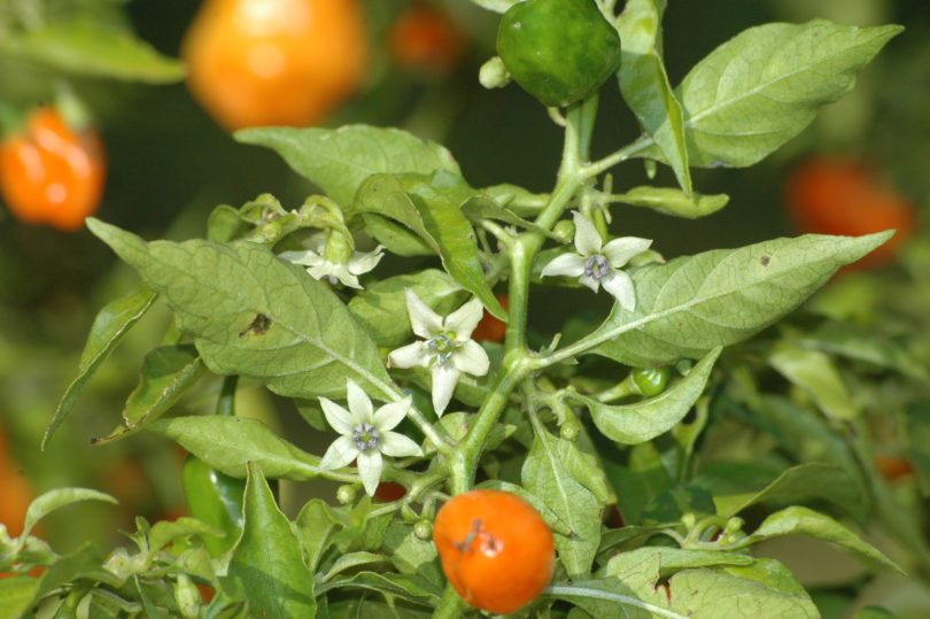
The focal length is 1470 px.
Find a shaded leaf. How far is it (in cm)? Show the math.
Location: (257, 316)
Endpoints: (87, 224), (397, 394)
Size in the image = sqrt((397 - 87)^2 + (394 - 224)^2) = 354 px
Physical size: about 6.6 cm
Depth = focal length * physical size / size in the image = 1470 * 6.6 / 354 = 27.4 cm
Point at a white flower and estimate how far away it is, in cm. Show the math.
Location: (443, 346)
Endpoints: (416, 293), (444, 410)
Size in the image = sqrt((444 - 416)^2 + (410 - 293)^2) = 120 px
Physical size: about 2.3 cm
Depth = focal length * physical size / size in the image = 1470 * 2.3 / 120 = 28.2 cm
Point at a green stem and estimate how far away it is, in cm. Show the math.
Location: (520, 295)
Endpoints: (458, 492), (589, 99)
Size in the image = sqrt((589 - 458)^2 + (492 - 99)^2) = 414 px
Physical size: about 8.1 cm
Depth = focal length * physical size / size in the image = 1470 * 8.1 / 414 = 28.8 cm
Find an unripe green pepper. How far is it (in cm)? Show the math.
Location: (214, 502)
Endpoints: (192, 455), (232, 546)
Size in the image = sqrt((232 - 192)^2 + (546 - 455)^2) = 99 px
Physical size: about 2.2 cm
Depth = focal length * physical size / size in the image = 1470 * 2.2 / 99 = 32.7 cm
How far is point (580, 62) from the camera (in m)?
0.294
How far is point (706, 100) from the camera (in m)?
0.312
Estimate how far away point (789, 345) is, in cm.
39.7
